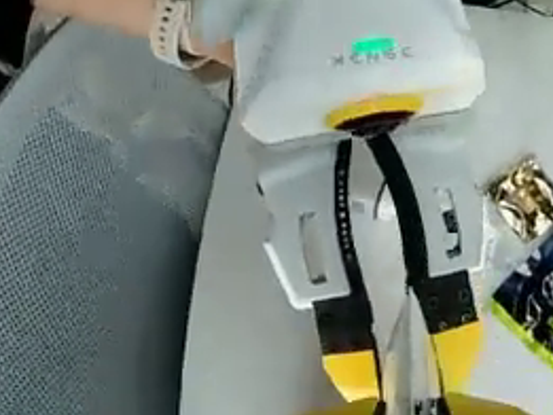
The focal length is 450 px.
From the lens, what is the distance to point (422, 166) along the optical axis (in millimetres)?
157

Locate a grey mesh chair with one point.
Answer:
(60, 327)

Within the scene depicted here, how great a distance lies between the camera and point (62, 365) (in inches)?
10.33

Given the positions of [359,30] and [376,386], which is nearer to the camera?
[359,30]

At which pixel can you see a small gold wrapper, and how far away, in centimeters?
(522, 195), 32.3 centimeters

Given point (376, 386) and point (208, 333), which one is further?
point (208, 333)

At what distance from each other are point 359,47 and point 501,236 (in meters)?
0.273

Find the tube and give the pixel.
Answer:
(412, 401)

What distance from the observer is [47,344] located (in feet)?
0.842

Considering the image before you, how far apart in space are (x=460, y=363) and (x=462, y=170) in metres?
0.077

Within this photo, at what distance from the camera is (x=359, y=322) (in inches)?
6.43

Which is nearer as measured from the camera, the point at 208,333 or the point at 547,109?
the point at 208,333

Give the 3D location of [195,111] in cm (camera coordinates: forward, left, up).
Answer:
(38.8, 7.4, 8.3)

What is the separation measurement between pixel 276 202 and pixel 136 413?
23.5 cm

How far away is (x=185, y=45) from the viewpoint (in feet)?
0.697

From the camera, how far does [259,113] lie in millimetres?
119

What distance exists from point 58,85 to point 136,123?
0.248 ft

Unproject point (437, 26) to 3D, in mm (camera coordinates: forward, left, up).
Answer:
(93, -35, 43)

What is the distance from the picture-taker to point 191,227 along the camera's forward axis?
1.239 ft

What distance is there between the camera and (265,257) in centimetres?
34.1
